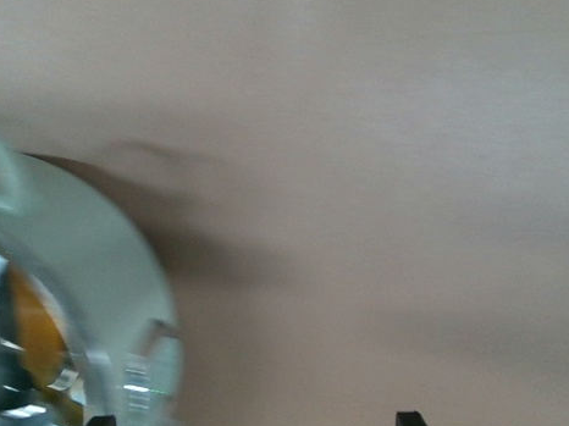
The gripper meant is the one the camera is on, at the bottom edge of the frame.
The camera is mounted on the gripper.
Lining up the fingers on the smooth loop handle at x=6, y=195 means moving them 4.9 inches to the left and 3.0 inches up.
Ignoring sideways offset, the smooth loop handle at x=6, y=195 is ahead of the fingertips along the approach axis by 2.8 inches.
